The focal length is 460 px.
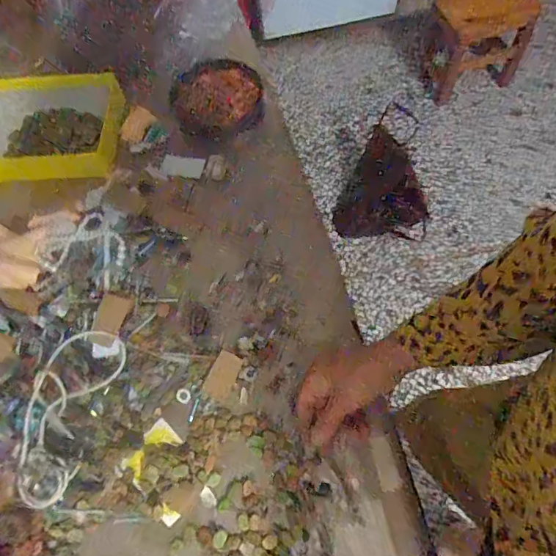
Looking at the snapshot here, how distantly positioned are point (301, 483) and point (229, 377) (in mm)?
134

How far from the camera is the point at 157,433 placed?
499 millimetres

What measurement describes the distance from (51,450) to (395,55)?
1735 millimetres

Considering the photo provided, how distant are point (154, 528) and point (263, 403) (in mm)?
161

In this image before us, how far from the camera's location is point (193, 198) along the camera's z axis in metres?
0.62

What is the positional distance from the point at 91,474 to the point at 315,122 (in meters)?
1.39

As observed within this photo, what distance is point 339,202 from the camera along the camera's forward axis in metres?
1.47

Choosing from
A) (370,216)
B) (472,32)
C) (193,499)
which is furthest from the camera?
(472,32)

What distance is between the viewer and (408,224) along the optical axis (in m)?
1.43

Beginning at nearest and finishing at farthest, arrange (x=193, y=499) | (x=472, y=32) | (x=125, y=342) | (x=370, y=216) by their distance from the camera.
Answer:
(x=193, y=499)
(x=125, y=342)
(x=370, y=216)
(x=472, y=32)

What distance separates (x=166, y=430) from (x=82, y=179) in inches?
14.13

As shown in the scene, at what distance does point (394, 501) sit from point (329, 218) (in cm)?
106.5

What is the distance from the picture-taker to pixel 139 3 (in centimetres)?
70.2

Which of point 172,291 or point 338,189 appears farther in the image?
point 338,189

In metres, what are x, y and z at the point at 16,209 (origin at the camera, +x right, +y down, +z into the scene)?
(-0.394, -0.103, 0.697)

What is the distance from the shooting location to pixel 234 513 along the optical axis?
46.0cm

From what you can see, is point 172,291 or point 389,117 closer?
point 172,291

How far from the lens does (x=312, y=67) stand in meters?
1.69

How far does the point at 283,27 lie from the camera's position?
180.0 cm

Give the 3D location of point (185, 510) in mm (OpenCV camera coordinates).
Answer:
(-92, 232, 462)

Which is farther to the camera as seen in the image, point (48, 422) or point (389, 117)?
point (389, 117)

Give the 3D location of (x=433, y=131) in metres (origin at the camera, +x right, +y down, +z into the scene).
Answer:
(0.536, -0.503, 1.592)

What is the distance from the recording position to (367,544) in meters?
0.44
